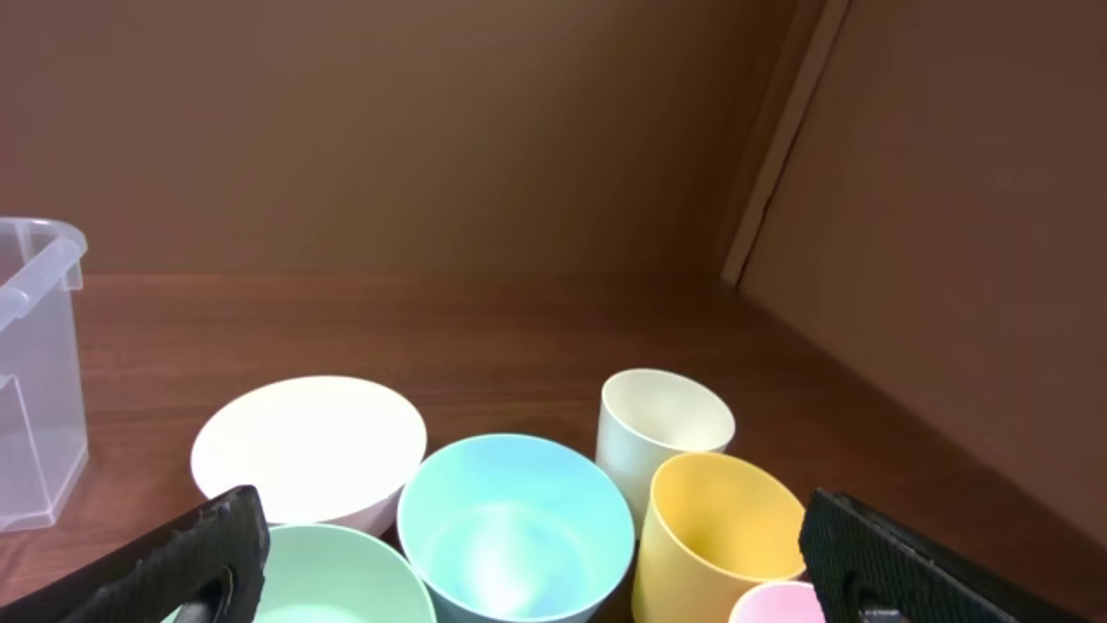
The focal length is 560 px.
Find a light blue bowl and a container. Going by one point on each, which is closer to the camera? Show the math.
Light blue bowl: at (516, 526), depth ≈ 33.3 cm
Container: at (44, 435), depth ≈ 27.5 cm
Compare the depths: 27.5 < 33.3
Closer: container
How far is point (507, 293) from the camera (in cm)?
63.2
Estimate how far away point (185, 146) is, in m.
0.504
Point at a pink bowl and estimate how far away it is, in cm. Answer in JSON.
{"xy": [779, 596], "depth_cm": 22.2}
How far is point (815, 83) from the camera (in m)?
0.647
